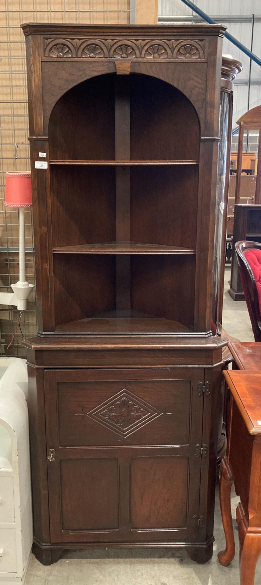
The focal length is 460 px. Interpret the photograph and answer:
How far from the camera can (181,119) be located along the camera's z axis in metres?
1.83

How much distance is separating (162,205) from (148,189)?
0.11 metres

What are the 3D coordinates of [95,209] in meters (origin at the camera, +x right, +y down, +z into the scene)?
(-0.15, -0.37, 2.04)

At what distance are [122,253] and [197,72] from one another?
2.25ft

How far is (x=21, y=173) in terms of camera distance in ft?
6.83

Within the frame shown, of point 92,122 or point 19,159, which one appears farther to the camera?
point 19,159

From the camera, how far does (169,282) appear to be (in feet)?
6.65

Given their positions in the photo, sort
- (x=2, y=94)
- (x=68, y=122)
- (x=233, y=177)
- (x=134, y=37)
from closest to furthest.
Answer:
(x=134, y=37), (x=68, y=122), (x=2, y=94), (x=233, y=177)

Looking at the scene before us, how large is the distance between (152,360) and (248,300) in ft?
3.41

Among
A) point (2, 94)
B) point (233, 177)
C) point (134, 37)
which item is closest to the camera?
point (134, 37)

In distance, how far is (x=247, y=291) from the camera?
8.37 ft

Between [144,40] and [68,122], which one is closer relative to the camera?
[144,40]

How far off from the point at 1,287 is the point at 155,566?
5.07ft

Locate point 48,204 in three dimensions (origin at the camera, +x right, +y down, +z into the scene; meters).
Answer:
(-0.30, -0.32, 1.69)

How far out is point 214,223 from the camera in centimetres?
171

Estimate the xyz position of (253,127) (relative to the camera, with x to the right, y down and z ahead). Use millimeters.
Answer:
(1651, -2210, 6133)

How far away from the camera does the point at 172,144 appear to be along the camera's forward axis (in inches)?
74.4

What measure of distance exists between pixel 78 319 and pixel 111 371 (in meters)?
0.36

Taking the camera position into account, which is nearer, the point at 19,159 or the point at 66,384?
the point at 66,384

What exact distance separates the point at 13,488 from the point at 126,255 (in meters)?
1.10

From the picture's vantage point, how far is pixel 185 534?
6.13 feet

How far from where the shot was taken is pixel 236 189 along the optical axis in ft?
20.2

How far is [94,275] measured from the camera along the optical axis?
82.7 inches
